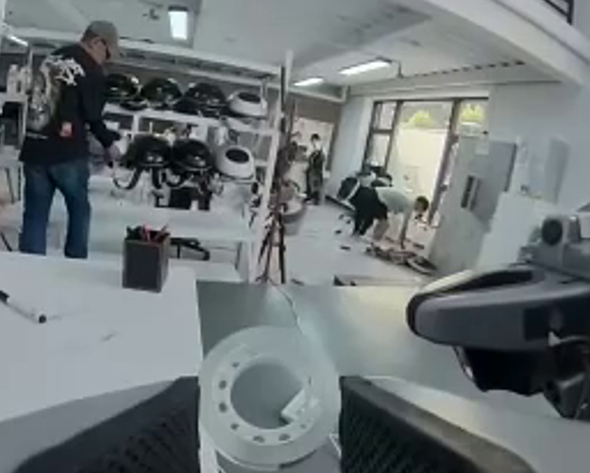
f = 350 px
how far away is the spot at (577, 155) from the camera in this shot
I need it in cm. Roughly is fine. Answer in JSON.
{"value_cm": 329}
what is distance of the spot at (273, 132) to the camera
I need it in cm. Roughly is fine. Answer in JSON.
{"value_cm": 233}
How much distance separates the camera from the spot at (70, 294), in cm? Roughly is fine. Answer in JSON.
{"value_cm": 66}
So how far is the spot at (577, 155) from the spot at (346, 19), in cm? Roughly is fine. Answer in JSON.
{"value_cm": 307}
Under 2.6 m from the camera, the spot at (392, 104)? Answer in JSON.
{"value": false}
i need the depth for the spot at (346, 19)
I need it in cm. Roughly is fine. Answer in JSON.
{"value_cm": 369}
